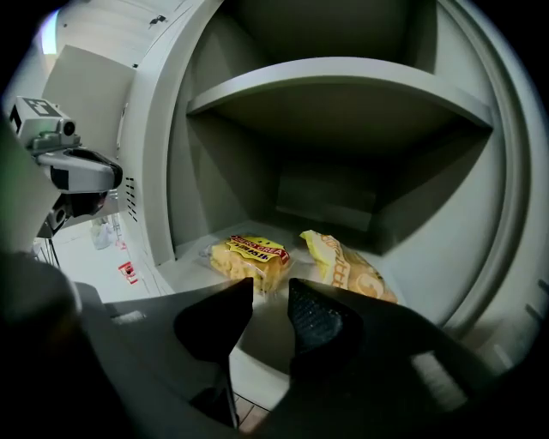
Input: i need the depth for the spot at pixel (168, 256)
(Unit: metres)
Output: 0.130 metres
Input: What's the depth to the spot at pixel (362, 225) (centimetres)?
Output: 35.3 centimetres
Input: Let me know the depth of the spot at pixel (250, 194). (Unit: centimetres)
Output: 31.2 centimetres
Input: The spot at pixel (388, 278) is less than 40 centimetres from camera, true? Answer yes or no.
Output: Yes
